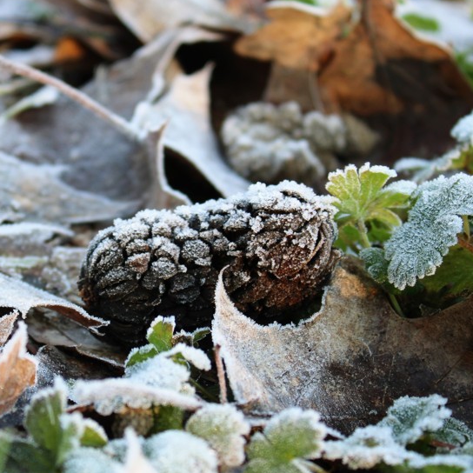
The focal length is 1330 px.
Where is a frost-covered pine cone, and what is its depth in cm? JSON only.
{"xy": [203, 248], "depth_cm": 30.2}
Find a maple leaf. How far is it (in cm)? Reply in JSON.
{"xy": [370, 66], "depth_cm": 40.9}
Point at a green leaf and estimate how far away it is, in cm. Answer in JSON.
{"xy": [439, 223], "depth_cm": 29.5}
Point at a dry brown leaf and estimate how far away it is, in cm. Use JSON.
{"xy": [386, 361], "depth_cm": 30.1}
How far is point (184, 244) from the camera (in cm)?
30.3
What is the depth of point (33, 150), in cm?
39.2
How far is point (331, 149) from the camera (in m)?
0.396
